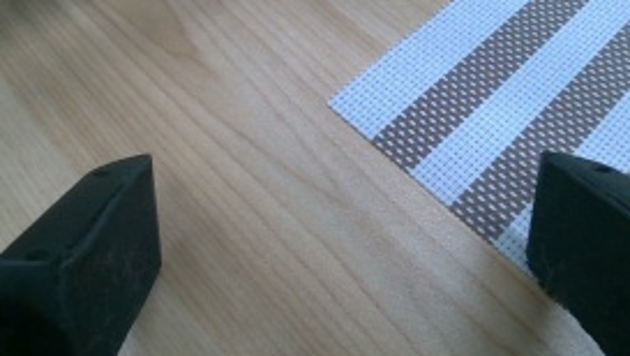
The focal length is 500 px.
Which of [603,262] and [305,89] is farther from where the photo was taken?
[305,89]

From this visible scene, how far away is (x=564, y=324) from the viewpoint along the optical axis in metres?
0.098

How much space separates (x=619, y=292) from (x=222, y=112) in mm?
85

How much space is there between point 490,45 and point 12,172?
0.388 ft

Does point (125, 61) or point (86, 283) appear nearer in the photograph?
point (86, 283)

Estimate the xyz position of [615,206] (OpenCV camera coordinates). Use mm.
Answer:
(41, 4, 69)

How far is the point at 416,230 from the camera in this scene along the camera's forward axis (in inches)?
4.16

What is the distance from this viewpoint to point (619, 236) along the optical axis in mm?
69

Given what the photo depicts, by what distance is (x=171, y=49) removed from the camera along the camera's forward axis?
12.5cm

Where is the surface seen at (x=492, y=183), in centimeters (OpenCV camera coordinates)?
(3.9, 0.1, 11.1)

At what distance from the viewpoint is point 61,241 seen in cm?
6.1

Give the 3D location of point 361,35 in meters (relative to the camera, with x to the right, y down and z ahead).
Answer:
(0.012, -0.037, 0.129)

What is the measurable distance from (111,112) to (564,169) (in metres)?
0.095

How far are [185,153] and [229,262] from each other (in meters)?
0.027

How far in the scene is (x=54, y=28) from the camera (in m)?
0.127

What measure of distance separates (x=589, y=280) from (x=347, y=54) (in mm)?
76

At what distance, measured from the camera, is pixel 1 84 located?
0.119m

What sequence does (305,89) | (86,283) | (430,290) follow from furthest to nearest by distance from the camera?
1. (305,89)
2. (430,290)
3. (86,283)

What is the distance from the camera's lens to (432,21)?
13.1 centimetres

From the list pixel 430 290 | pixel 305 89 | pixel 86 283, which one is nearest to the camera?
pixel 86 283

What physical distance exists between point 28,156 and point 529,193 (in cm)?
11.1

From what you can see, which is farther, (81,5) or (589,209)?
(81,5)

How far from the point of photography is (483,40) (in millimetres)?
129
